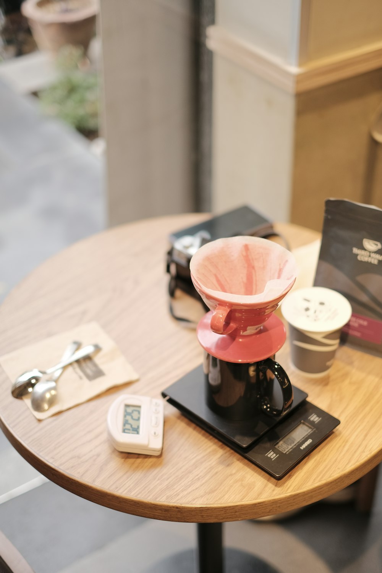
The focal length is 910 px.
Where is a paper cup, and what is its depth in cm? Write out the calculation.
Pixel: (314, 327)
Edges: (311, 376), (318, 286)
Span in pixels = √((318 − 311)² + (376 − 286)²) = 90 px
Real span ≈ 9.8 cm
Distance = focal length × real span / span in pixels = 910 × 9.8 / 90 = 99.1 cm
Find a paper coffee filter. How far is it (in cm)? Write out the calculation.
Pixel: (243, 269)
Edges: (190, 268), (295, 271)
Span in pixels = √((295 − 190)² + (271 − 268)²) = 105 px
Real span ≈ 10.5 cm
Distance = focal length × real span / span in pixels = 910 × 10.5 / 105 = 91.0 cm
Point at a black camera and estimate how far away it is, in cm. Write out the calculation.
Pixel: (204, 236)
Edges: (168, 272), (255, 211)
Span in pixels = √((255 − 168)² + (272 − 211)²) = 106 px
Real span ≈ 14.1 cm
Distance = focal length × real span / span in pixels = 910 × 14.1 / 106 = 121.0 cm
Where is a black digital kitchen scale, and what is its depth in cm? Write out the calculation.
Pixel: (258, 432)
Edges: (162, 394), (320, 442)
Span in pixels = √((320 − 162)² + (442 − 394)²) = 165 px
Real span ≈ 16.9 cm
Distance = focal length × real span / span in pixels = 910 × 16.9 / 165 = 93.2 cm
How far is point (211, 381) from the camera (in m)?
0.926
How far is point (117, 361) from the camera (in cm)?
103.7
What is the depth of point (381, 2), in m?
1.426
